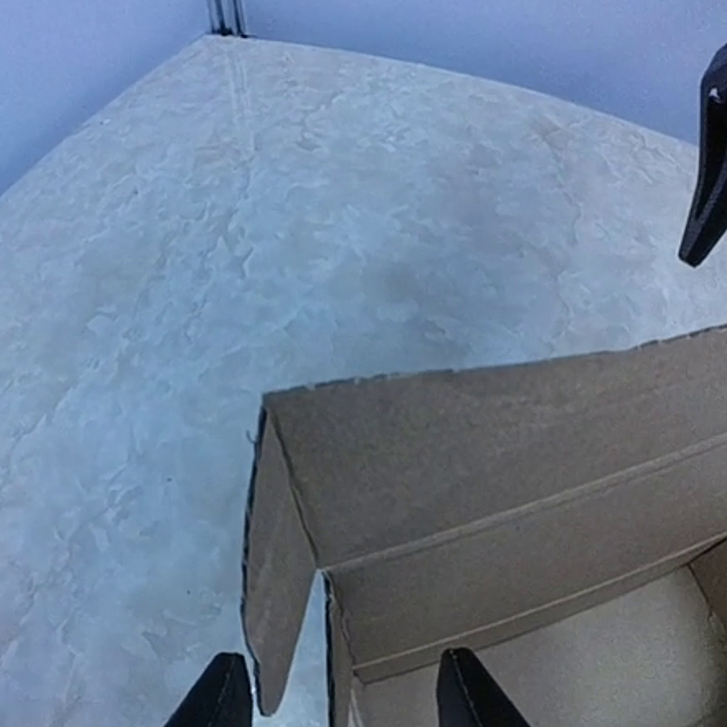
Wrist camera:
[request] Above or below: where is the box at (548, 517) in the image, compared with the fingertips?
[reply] The box at (548, 517) appears above the fingertips in the image.
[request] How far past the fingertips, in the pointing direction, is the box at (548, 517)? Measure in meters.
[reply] I'd say 0.052 m.
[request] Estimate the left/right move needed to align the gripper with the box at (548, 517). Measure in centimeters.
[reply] My estimate is 5.5 cm right.
